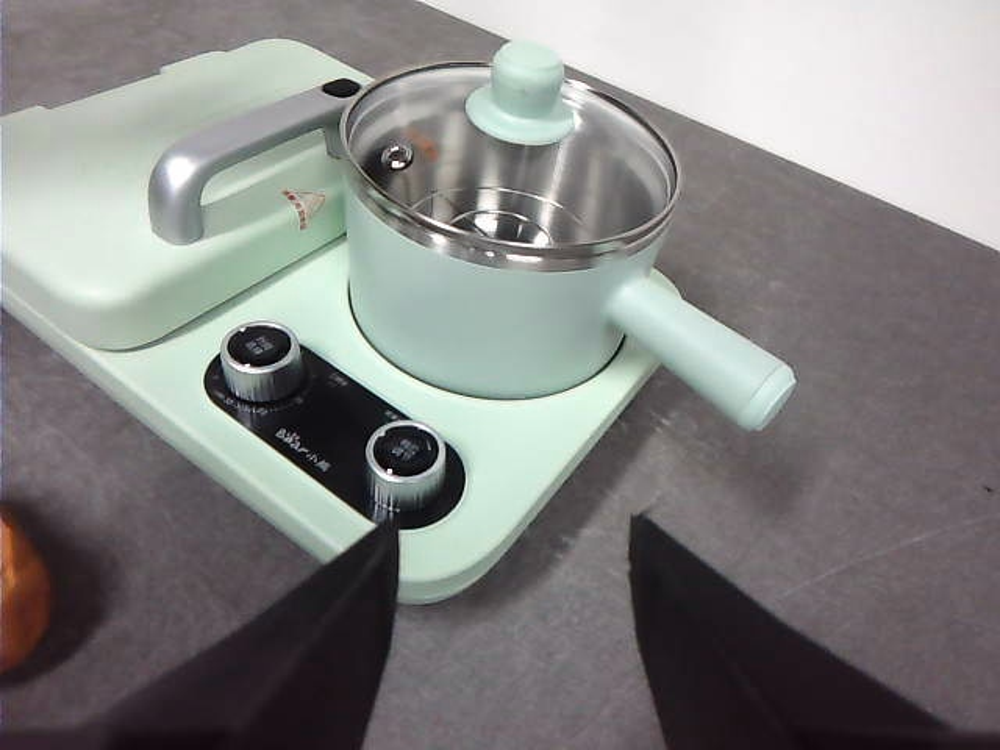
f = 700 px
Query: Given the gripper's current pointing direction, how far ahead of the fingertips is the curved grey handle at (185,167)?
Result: Roughly 22.4 cm.
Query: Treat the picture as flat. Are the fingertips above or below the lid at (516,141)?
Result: Below.
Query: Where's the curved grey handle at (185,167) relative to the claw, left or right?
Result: Left.
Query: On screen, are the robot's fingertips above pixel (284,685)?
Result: Yes.
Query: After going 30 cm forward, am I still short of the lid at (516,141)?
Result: No.
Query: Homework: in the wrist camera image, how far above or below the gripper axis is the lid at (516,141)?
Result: 5.5 cm up.
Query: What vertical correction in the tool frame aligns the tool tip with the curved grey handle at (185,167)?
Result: 4.3 cm up.
